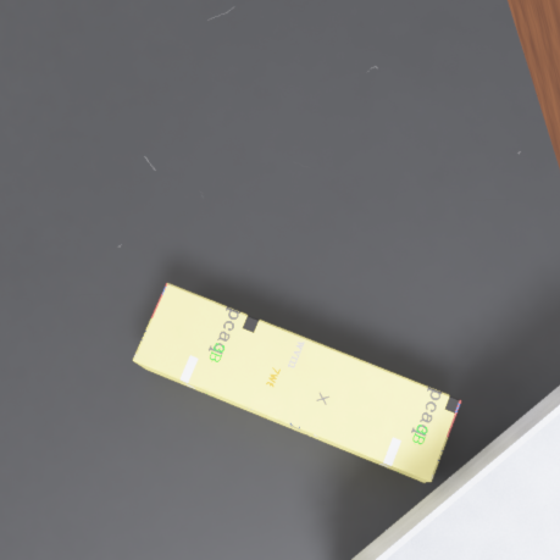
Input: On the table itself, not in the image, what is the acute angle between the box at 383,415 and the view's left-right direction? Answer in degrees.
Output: roughly 22°
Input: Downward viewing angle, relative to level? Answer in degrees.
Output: roughly 78°
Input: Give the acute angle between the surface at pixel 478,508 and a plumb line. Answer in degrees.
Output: roughly 90°
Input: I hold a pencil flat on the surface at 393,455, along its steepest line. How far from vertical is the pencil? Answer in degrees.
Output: roughly 89°
